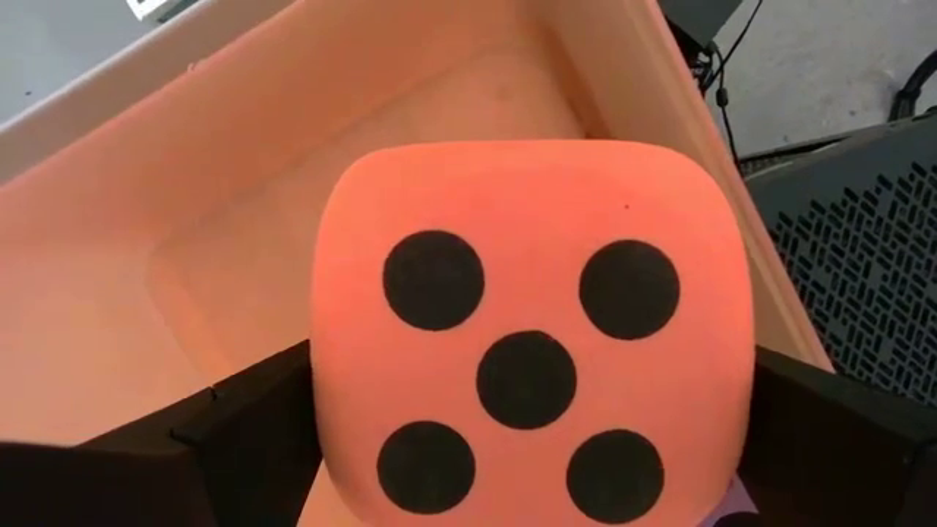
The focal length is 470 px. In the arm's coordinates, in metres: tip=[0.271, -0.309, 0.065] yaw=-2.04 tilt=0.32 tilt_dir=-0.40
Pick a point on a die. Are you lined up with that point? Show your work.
Die: at (532, 327)
Going straight down, the gripper lands at: (516, 346)
Offset right in the image ≈ 0.000 m
Offset up in the image ≈ 0.010 m
Image right, in the arm's axes = (cos(yaw), sin(yaw)) = (cos(-2.04), sin(-2.04)) = (-0.452, -0.892)
Image up, in the arm's axes = (-sin(yaw), cos(yaw)) = (0.892, -0.452)
Move = offset right · image right + offset up · image up = 0.000 · (-0.452, -0.892) + 0.010 · (0.892, -0.452) = (0.009, -0.005) m
Target = tip + move = (0.271, -0.309) + (0.009, -0.005) = (0.280, -0.314) m
Length of the move = √(0.009² + (-0.005)²) = 0.010 m
Lined up (within 0.02 m)? 0.010 < 0.02, so yes
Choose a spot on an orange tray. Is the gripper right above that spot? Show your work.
Orange tray: at (157, 221)
Going straight down, the gripper lands at: (516, 346)
Offset right in the image ≈ -0.115 m
Offset up in the image ≈ 0.032 m
Image right, in the arm's axes = (cos(yaw), sin(yaw)) = (cos(-2.04), sin(-2.04)) = (-0.452, -0.892)
Image up, in the arm's axes = (-sin(yaw), cos(yaw)) = (0.892, -0.452)
Move = offset right · image right + offset up · image up = -0.115 · (-0.452, -0.892) + 0.032 · (0.892, -0.452) = (0.081, 0.088) m
Target = tip + move = (0.271, -0.309) + (0.081, 0.088) = (0.352, -0.221) m
Length of the move = √(0.081² + 0.088²) = 0.120 m
Lined up (within 0.02 m)? 0.120 ≥ 0.02, so no
